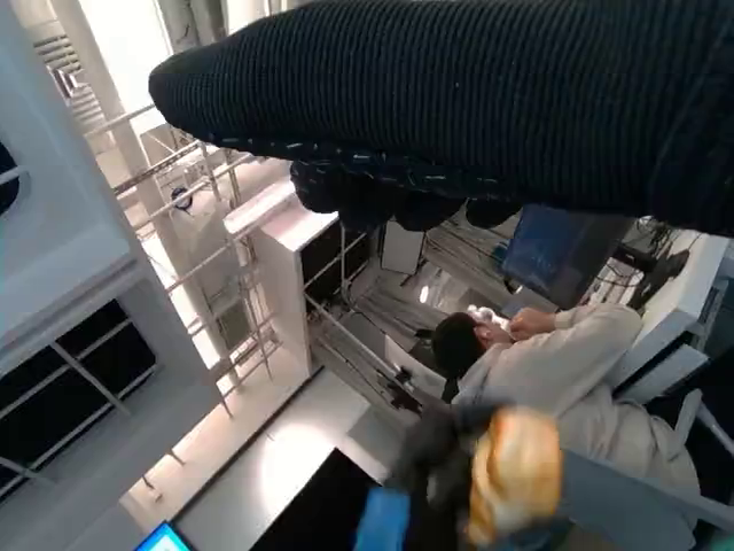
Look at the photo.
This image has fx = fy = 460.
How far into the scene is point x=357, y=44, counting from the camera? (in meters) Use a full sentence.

Point x=357, y=44 has a depth from the camera of 0.068 m.

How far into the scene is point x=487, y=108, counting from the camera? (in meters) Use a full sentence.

Point x=487, y=108 has a depth from the camera of 0.064 m.

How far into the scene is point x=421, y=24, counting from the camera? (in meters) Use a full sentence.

Point x=421, y=24 has a depth from the camera of 0.066 m.

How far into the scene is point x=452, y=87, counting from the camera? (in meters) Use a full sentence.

Point x=452, y=87 has a depth from the camera of 0.064 m.

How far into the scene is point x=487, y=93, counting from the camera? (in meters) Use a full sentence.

Point x=487, y=93 has a depth from the camera of 0.063 m.

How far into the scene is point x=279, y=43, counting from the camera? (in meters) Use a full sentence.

Point x=279, y=43 has a depth from the camera of 0.073 m.

